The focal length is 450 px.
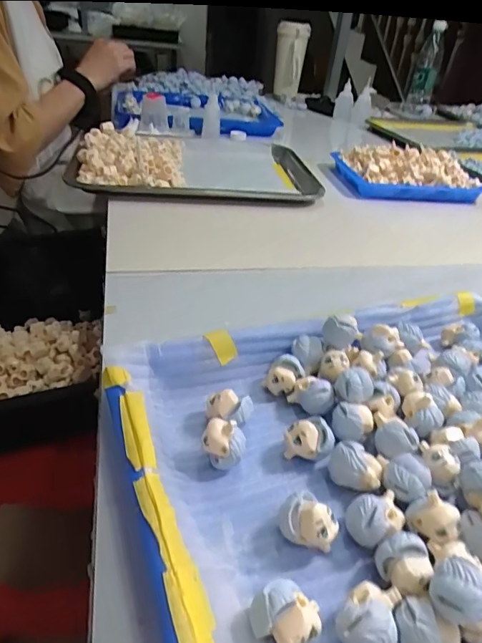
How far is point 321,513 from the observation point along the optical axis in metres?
0.212

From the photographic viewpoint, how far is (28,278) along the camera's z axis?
902mm

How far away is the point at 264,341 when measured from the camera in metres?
0.321

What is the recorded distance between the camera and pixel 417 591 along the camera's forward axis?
0.630ft

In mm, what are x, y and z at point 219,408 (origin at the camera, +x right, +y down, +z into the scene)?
(-13, 52, 267)

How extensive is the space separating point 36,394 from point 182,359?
0.291 meters

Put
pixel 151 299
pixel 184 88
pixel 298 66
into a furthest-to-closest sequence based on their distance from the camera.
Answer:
pixel 298 66 > pixel 184 88 > pixel 151 299

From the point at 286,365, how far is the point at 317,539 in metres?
0.117

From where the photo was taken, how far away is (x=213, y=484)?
245 mm

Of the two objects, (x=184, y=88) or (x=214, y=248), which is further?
(x=184, y=88)

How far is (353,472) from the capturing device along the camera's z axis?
23.9 centimetres

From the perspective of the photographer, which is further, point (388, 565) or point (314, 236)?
point (314, 236)

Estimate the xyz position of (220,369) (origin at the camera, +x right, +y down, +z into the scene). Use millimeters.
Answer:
(-14, 33, 308)

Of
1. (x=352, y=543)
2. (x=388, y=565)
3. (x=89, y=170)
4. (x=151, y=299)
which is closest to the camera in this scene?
(x=388, y=565)

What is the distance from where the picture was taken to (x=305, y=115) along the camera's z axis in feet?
3.841

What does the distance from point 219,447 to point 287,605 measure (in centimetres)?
8.4

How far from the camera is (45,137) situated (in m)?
0.819

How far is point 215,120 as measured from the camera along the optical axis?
0.827 meters

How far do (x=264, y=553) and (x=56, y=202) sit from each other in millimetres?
786

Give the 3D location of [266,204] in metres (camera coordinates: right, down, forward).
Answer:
(0.034, -0.159, 0.605)

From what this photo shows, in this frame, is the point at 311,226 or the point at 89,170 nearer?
the point at 89,170

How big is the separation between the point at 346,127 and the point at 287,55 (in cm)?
24.2

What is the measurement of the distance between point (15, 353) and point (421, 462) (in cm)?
48.0
